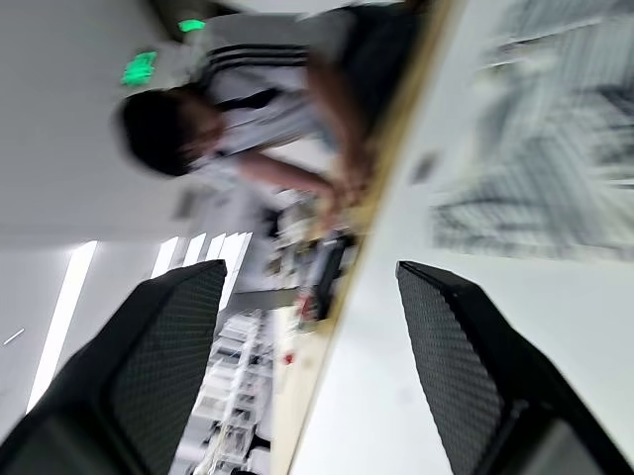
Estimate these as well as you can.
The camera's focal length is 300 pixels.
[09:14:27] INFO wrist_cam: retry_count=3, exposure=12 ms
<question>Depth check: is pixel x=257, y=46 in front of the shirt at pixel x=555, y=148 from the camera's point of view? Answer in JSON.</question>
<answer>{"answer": false}</answer>
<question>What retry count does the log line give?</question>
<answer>3 retries</answer>
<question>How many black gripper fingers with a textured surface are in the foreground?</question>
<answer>Two gripper fingers</answer>
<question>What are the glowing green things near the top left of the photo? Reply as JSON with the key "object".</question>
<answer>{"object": "lit green signs"}</answer>
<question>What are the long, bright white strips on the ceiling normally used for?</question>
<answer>They are used to light the room.</answer>
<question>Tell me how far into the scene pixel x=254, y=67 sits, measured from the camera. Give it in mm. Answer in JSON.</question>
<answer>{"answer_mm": 795}</answer>
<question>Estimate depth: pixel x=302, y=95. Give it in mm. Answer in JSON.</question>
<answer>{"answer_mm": 921}</answer>
